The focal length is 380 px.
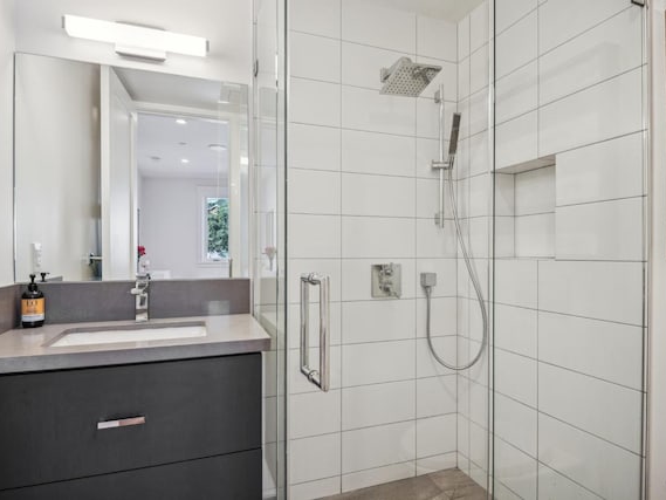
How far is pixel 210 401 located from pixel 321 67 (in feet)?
4.22

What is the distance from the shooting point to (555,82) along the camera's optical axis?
4.57 feet

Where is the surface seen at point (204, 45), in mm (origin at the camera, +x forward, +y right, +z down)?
(1749, -588, -935)

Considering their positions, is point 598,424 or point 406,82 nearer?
point 598,424

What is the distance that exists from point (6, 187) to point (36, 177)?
12 centimetres

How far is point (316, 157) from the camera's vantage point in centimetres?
154

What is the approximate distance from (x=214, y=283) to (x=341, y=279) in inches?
24.1

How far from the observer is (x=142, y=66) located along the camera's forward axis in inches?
66.3

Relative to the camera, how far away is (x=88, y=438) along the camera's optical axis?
107 cm

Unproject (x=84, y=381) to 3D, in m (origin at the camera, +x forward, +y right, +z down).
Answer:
(1.08, -0.70, 0.37)

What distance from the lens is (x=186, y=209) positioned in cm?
175

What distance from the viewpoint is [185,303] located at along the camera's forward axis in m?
1.72

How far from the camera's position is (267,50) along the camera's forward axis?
1425 mm

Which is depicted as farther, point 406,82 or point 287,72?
point 406,82

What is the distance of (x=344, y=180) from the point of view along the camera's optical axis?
1.57m

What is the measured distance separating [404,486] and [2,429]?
1389 mm

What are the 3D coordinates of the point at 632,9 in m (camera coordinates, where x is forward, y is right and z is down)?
(1.25, 0.98, -0.78)

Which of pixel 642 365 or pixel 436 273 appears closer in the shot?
pixel 642 365

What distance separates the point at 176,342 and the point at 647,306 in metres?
1.51

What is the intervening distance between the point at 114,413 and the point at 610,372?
1.55 m

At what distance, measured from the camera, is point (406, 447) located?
1606mm
